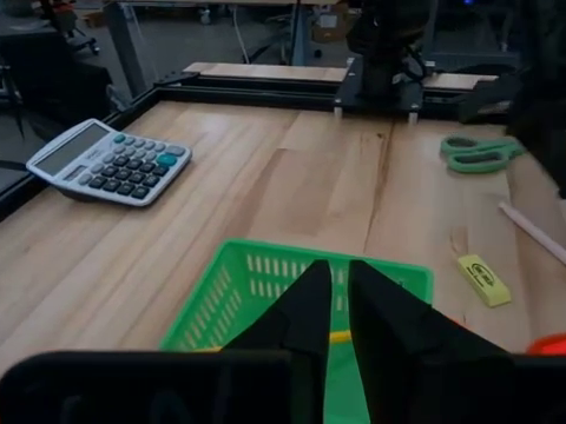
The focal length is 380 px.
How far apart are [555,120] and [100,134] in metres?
0.493

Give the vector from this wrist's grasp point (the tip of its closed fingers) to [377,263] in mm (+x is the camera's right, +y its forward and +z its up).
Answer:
(47, 146, -15)

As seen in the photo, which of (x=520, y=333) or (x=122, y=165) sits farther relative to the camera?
(x=122, y=165)

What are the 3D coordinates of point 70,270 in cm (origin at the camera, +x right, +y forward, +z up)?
(-19.2, 35.7, -5.3)

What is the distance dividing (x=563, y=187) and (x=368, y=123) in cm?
28.3

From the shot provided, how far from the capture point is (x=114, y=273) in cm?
34.9

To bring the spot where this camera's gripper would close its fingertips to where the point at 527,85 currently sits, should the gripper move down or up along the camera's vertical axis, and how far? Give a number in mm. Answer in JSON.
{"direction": "up", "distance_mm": 122}

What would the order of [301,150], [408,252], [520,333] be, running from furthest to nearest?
[301,150] > [408,252] > [520,333]

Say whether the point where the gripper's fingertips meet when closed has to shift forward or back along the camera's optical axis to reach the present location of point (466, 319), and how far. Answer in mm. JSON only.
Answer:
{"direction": "forward", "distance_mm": 167}

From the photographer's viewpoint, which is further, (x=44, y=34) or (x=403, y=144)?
(x=44, y=34)

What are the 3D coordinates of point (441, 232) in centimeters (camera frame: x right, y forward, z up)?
(15.0, 35.0, -2.0)

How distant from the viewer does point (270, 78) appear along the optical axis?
0.651m

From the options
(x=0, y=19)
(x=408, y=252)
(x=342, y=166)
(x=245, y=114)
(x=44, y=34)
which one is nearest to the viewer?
(x=408, y=252)

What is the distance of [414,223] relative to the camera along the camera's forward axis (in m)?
0.364

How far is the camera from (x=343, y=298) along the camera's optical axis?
0.910 ft

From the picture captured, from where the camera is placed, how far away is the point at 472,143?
45.7 cm

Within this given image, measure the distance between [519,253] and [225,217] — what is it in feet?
0.914

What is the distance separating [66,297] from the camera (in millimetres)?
332

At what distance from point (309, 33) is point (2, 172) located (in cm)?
187.6

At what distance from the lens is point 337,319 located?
282 millimetres

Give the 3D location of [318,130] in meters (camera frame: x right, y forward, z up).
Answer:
(0.050, 0.526, 0.113)

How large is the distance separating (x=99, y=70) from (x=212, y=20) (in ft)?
8.282

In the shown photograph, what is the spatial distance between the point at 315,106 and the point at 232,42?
3.259 metres

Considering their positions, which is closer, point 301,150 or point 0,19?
point 301,150

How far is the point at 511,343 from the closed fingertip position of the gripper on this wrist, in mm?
219

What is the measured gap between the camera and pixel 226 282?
283 mm

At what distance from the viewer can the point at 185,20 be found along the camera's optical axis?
430.1cm
